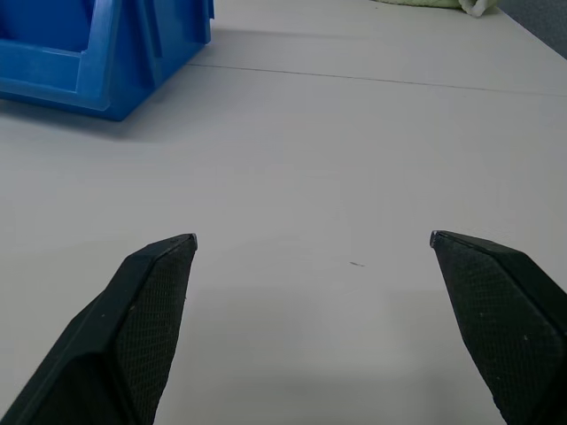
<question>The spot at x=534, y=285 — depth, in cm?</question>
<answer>6.7 cm</answer>
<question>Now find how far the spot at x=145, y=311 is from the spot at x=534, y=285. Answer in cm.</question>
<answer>7.5 cm</answer>
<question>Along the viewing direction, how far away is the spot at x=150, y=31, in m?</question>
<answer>0.233 m</answer>
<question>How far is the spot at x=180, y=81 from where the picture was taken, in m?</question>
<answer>0.283 m</answer>
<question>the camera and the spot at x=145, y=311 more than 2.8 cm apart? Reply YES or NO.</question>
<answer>YES</answer>
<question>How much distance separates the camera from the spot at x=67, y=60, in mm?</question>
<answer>198 mm</answer>
